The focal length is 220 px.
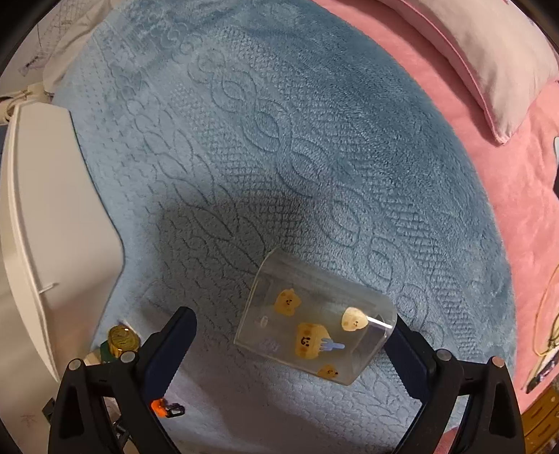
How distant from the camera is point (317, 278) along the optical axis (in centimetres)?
21.1

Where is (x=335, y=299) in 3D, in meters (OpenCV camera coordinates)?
(0.051, 0.065, 0.188)

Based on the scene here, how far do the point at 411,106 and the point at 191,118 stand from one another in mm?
280

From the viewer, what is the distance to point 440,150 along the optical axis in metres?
0.20

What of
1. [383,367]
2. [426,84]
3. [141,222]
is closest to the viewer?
[426,84]

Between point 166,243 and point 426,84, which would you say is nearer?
point 426,84

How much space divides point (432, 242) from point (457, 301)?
9.9 centimetres

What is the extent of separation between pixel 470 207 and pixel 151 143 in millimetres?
449

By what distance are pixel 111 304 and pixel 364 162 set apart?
544mm

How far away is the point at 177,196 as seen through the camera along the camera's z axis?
285 mm

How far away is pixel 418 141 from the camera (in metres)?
0.20

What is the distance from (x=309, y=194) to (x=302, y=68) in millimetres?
161

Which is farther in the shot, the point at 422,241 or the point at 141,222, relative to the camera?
the point at 141,222

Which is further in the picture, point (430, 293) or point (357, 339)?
point (430, 293)

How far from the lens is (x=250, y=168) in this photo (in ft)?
0.84

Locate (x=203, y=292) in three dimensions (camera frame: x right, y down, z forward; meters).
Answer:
(-0.110, 0.092, 0.297)

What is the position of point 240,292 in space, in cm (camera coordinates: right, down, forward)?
(-5.2, 8.6, 28.2)

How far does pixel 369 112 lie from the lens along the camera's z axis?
0.21m

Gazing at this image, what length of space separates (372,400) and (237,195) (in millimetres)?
385

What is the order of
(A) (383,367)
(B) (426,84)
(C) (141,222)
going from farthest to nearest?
1. (C) (141,222)
2. (A) (383,367)
3. (B) (426,84)

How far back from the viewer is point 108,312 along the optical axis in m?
0.38

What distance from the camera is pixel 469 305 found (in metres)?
0.21

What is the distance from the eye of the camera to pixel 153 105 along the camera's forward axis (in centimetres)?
27.5
